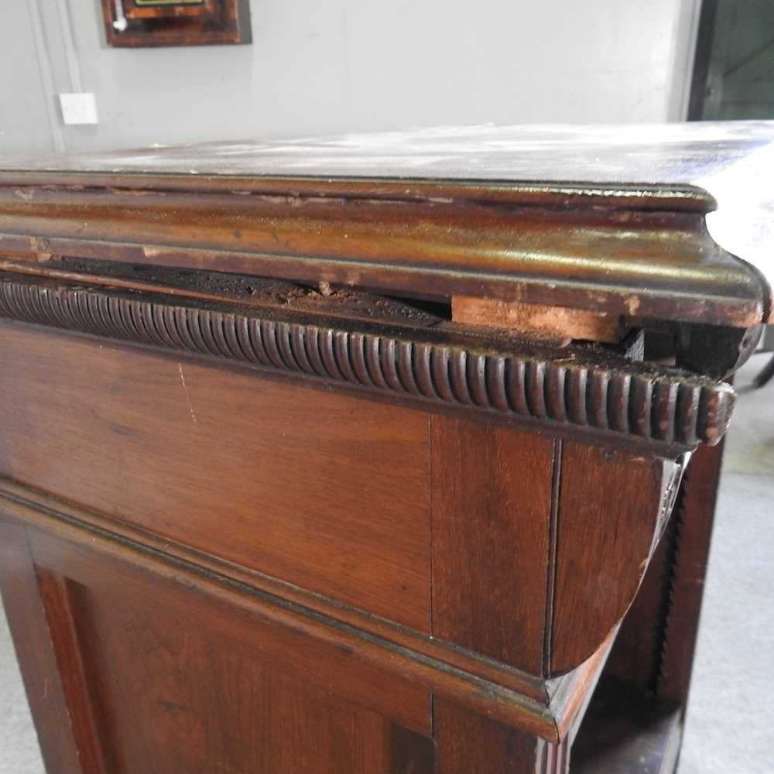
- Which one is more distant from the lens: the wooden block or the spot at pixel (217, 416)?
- The spot at pixel (217, 416) is further.
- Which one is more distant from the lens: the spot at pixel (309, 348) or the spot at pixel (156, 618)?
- The spot at pixel (156, 618) is further.
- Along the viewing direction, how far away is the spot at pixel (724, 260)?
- Roughly 0.481 meters from the viewpoint.
